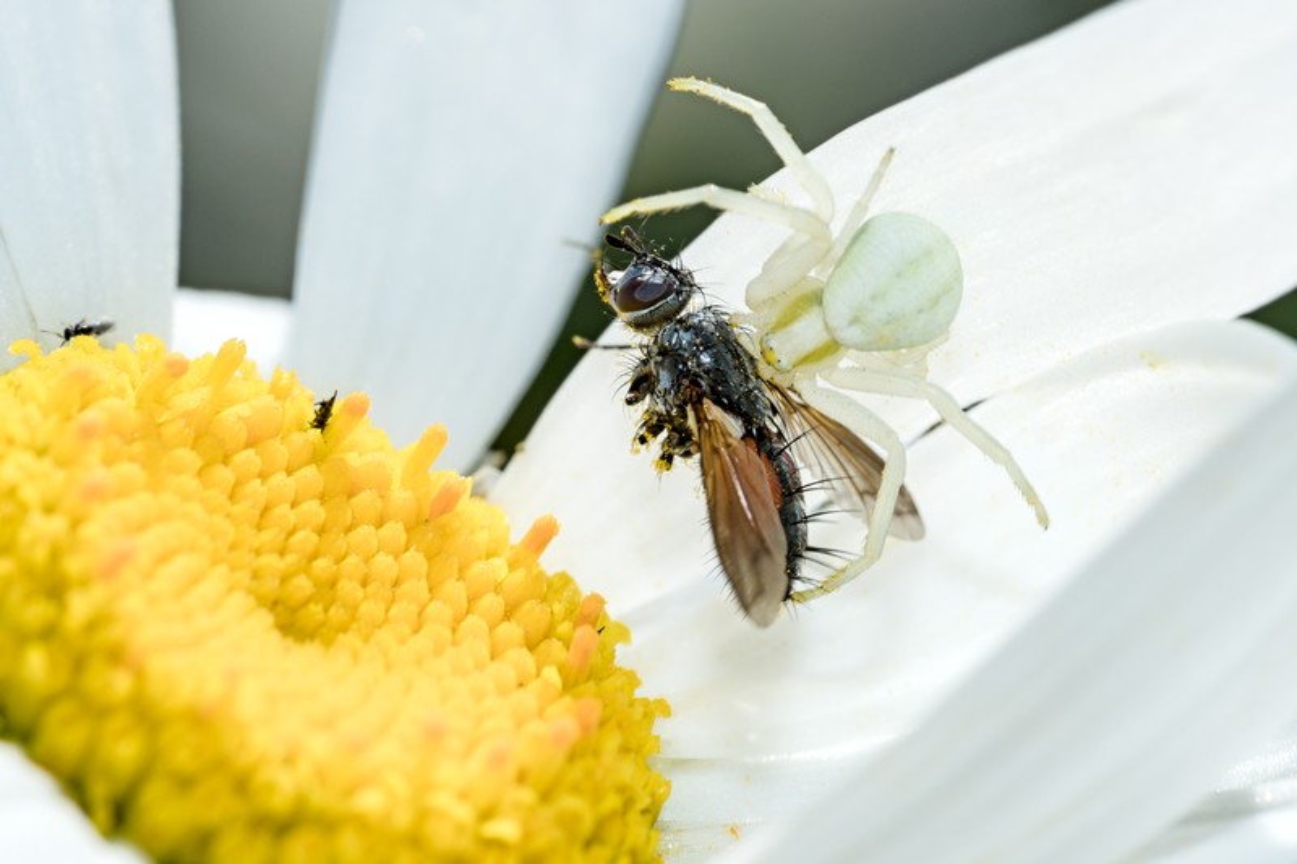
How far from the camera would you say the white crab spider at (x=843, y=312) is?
6.2 cm
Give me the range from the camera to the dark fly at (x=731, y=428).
5.9 cm
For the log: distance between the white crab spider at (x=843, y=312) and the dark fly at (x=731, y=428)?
0.4 cm
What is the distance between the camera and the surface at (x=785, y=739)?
6.4 cm
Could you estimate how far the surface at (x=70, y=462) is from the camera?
5.6 cm
